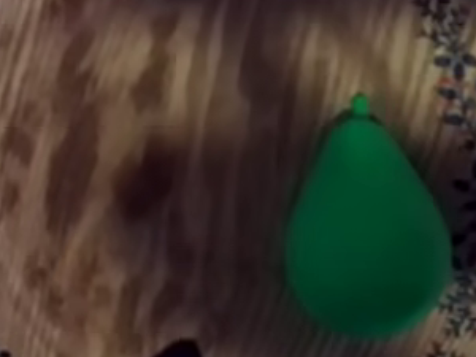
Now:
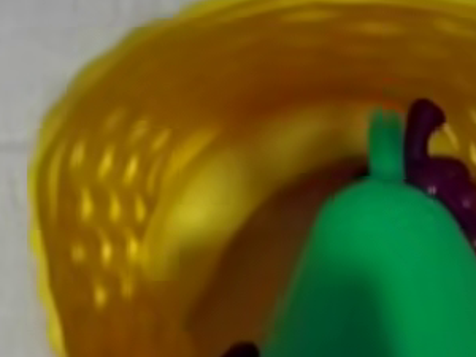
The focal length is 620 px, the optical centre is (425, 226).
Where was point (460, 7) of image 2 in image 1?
out of view
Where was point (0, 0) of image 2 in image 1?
out of view
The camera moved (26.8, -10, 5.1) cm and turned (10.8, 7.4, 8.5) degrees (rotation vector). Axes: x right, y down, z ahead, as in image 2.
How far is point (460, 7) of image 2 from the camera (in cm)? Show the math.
Match in image 1: out of view, so can't triangulate
Depth ≈ 18.3 cm
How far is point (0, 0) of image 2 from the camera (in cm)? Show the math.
Match in image 1: out of view, so can't triangulate
Depth ≈ 22.7 cm
